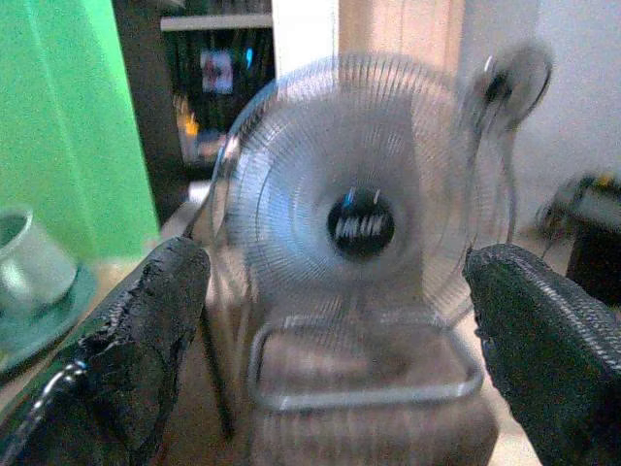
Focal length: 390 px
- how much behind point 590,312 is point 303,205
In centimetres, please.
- approx. 45.4 cm
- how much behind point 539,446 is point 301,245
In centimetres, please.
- approx. 46.6 cm
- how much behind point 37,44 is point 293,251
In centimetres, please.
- approx. 14.8 cm
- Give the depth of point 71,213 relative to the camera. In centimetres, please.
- approx. 44.5 cm
